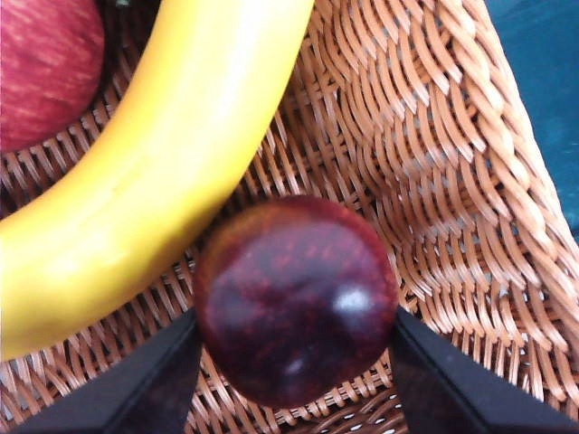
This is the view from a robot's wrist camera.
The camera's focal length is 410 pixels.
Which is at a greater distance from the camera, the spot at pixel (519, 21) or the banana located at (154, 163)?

The spot at pixel (519, 21).

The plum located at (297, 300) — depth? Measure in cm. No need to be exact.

Roughly 10 cm.

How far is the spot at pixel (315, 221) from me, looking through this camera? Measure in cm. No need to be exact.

10 cm, roughly.

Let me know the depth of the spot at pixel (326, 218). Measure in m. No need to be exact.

Depth: 0.11 m.

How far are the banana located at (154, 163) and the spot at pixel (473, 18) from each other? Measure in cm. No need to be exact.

It's about 9 cm.

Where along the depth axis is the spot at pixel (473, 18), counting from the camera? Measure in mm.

It's about 109 mm away.

